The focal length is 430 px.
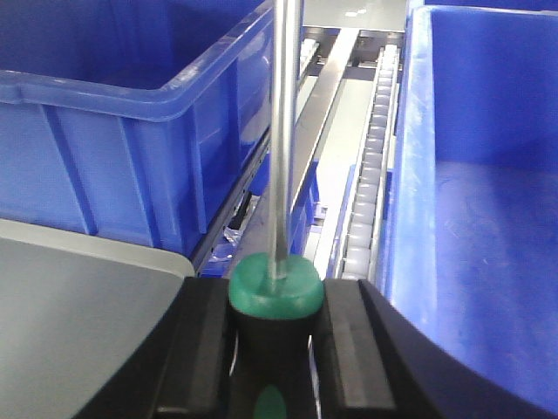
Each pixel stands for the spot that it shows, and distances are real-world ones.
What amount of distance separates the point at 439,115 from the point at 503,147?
8.0 cm

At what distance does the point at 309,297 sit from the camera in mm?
103

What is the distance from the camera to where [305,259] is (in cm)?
11.5

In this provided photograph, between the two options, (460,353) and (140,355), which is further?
(460,353)

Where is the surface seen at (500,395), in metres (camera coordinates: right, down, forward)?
(0.034, 0.031, 0.067)

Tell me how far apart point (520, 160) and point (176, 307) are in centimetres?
50.7

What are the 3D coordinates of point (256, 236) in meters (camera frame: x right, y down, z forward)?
(-0.018, 0.039, 0.401)

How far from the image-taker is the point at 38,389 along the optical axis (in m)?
0.302

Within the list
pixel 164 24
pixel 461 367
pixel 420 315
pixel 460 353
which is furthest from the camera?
pixel 164 24

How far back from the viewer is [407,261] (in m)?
0.178

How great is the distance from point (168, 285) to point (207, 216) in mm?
85

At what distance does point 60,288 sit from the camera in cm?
37.3

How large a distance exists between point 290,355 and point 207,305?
24mm

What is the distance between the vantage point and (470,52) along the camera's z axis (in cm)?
44.0

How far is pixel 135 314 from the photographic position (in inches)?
13.75

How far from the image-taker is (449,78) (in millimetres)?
465

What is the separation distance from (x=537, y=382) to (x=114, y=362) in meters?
0.309

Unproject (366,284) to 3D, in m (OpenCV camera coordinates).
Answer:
(0.023, 0.023, 0.111)

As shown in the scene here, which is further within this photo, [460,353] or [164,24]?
[164,24]

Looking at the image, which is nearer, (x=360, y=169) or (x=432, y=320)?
(x=432, y=320)

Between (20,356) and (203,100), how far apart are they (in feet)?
0.788

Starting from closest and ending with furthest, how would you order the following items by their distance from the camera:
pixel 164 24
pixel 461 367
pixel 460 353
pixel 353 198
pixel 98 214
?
pixel 461 367 → pixel 460 353 → pixel 98 214 → pixel 353 198 → pixel 164 24

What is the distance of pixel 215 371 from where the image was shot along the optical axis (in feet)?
0.256
